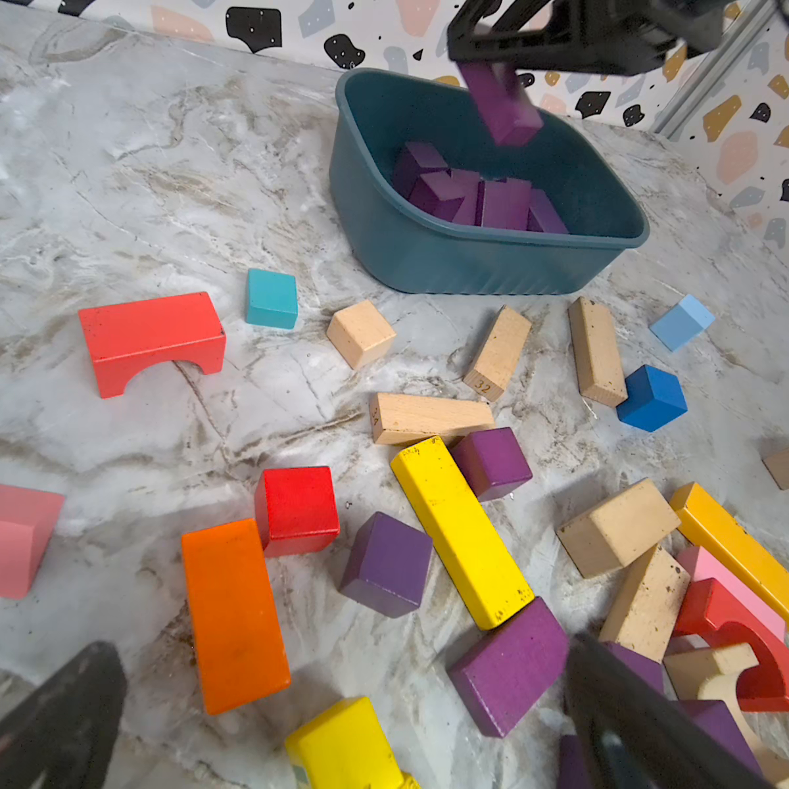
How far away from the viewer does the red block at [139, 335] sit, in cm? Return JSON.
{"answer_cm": 19.5}
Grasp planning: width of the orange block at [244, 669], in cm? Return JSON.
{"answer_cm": 2.8}
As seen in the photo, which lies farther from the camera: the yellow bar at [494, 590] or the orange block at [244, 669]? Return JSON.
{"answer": "yellow bar"}
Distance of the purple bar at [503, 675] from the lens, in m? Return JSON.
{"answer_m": 0.192}
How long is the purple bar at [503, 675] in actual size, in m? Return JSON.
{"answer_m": 0.059}
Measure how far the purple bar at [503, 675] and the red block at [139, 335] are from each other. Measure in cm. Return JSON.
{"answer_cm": 21.0}
